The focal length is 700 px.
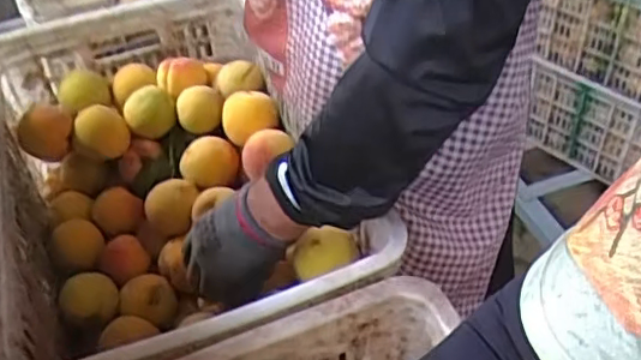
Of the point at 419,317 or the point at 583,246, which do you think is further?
the point at 419,317

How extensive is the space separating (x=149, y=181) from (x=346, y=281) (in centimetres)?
38.9

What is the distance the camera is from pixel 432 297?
1.845ft

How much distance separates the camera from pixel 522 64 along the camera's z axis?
0.63m

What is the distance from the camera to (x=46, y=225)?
2.788ft

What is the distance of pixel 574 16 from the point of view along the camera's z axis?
1997 mm

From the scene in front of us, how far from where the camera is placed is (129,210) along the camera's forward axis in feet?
2.89

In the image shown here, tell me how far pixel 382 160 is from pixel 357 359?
19.5 cm

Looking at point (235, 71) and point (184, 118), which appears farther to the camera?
point (235, 71)

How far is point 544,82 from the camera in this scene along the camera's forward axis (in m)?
2.12

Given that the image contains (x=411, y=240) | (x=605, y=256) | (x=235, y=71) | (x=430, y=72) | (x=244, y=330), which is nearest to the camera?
(x=605, y=256)

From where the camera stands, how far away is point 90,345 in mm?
792

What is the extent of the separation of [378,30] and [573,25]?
1710mm

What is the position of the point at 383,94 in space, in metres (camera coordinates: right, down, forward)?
(0.044, -0.060, 0.486)

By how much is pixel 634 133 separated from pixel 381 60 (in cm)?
167.9

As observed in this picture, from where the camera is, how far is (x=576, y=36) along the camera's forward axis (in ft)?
6.61

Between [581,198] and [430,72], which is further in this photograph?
[581,198]

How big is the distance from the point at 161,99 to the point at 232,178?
132 millimetres

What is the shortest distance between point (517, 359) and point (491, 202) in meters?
0.38

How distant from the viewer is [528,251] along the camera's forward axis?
81.95 inches

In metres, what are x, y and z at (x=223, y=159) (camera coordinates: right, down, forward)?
(-0.121, -0.026, 0.873)

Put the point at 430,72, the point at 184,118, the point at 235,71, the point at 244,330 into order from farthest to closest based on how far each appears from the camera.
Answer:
the point at 235,71 > the point at 184,118 > the point at 244,330 > the point at 430,72

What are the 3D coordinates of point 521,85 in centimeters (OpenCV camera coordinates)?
(18.6, -8.7, 64.6)
